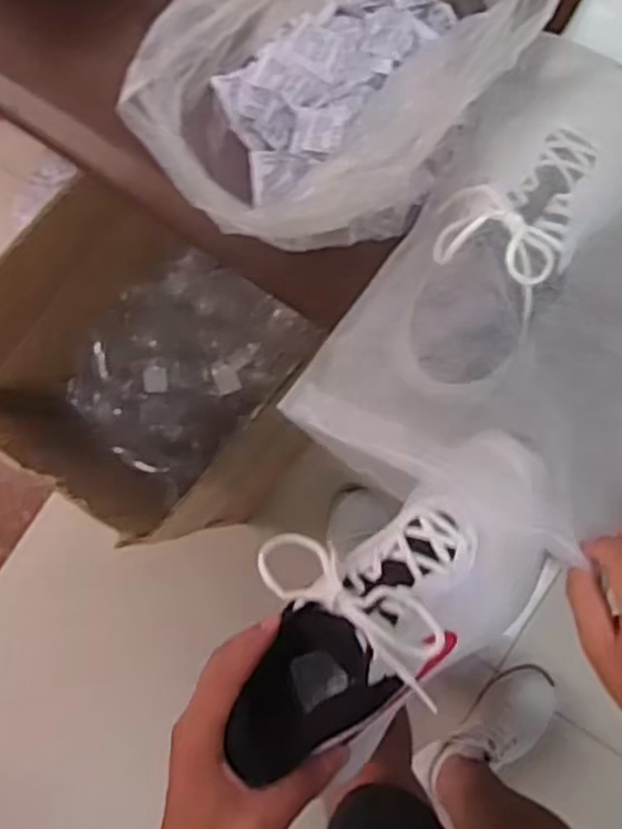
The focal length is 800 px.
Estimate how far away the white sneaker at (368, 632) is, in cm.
49.5
